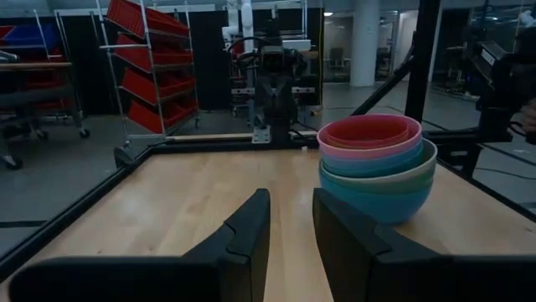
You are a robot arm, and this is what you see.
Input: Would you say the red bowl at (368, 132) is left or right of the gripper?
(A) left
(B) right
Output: (B) right
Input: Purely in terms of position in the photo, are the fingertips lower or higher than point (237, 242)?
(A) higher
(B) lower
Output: (A) higher
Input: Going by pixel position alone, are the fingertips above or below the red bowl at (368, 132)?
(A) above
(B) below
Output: (B) below
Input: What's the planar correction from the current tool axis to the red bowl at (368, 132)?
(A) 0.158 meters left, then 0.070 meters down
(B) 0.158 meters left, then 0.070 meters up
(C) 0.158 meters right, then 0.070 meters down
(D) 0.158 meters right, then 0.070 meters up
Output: (C) 0.158 meters right, then 0.070 meters down
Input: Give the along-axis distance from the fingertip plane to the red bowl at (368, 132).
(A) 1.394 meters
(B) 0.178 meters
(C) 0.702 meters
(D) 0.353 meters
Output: (D) 0.353 meters
